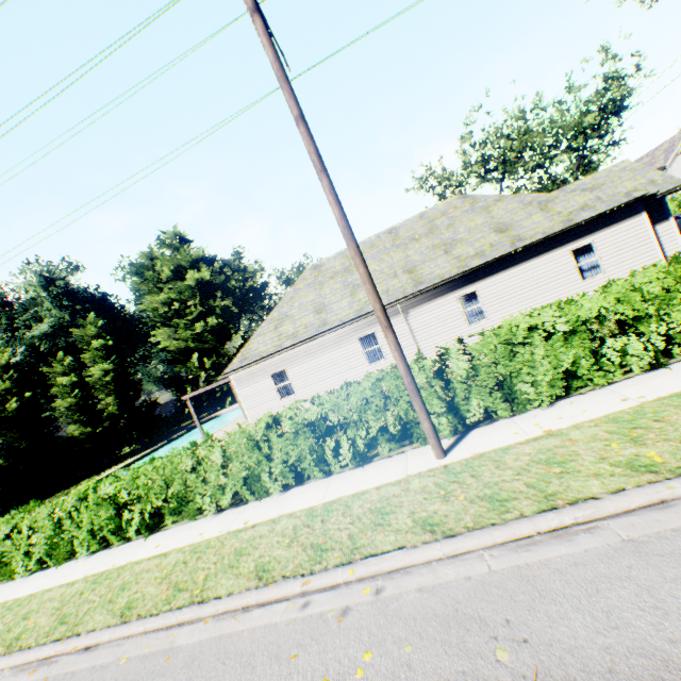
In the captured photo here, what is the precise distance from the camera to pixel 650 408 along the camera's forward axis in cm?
522

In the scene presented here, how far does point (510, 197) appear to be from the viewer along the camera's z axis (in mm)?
17594

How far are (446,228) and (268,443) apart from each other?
15.1 metres

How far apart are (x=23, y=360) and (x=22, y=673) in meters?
48.7

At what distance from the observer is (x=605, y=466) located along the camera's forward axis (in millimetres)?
4367

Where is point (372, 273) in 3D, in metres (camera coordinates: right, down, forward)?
(1.74, -3.57, 18.30)

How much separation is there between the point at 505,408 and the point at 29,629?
1026 cm

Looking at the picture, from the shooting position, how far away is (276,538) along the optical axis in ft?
19.7

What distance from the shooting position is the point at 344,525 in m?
5.55

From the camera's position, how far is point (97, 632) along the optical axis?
5.45 metres

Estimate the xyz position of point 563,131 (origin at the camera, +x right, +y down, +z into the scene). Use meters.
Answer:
(19.30, -18.11, 29.48)

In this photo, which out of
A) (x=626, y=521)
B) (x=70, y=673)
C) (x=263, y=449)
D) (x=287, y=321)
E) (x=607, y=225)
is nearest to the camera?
(x=626, y=521)

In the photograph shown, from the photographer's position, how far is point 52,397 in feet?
144

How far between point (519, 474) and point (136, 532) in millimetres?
10457

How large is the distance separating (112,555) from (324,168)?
409 inches

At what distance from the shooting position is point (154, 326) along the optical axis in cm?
6731

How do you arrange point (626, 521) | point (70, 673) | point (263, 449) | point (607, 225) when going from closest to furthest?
point (626, 521) → point (70, 673) → point (263, 449) → point (607, 225)

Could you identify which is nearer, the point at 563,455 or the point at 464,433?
the point at 563,455

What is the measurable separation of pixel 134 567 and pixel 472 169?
47966 mm

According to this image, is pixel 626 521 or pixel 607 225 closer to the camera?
pixel 626 521

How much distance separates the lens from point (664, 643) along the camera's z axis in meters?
2.48

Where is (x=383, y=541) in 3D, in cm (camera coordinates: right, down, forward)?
(60, 279, 474)

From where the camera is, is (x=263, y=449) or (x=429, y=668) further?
(x=263, y=449)
